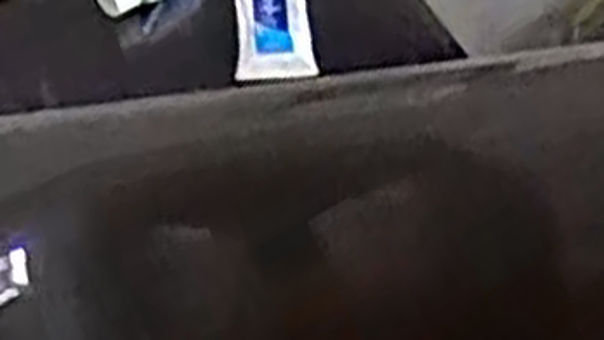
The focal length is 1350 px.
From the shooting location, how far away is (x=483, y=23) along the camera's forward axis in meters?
1.780

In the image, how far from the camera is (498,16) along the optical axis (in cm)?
178.2

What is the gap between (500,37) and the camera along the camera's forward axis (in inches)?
70.43

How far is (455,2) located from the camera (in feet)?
5.754

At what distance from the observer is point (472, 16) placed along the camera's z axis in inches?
69.98

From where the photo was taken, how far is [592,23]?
1.734m
